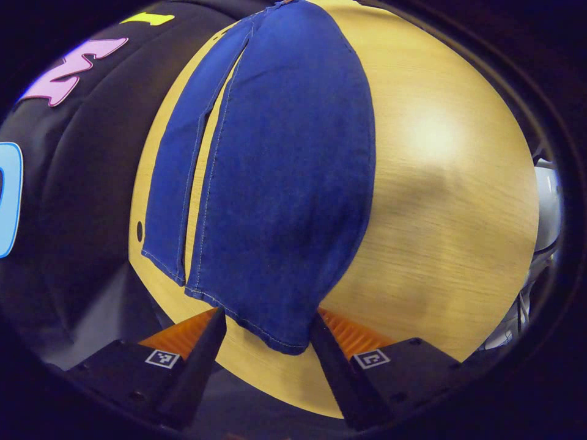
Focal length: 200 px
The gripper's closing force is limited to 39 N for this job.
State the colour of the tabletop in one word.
Tan
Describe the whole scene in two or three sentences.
A pair of blue denim trousers lies on a light wood-grain table, with the ends of the legs nearest the camera. Two dark gripper jaws with orange parts and square printed markers reach in from the bottom, on either side of a leg's hem. Dark material with colourful letter shapes is visible on the left, beyond the table.
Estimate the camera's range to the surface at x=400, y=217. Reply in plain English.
The surface at x=400, y=217 sits about 10.8 cm away.
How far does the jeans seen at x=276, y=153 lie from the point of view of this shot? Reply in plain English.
I'd say 15.2 cm.
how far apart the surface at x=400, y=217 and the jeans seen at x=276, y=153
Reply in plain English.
Around 10.9 cm.
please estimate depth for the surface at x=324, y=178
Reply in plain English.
Around 13.0 cm.
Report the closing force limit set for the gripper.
39 N
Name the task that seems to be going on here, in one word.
Folding
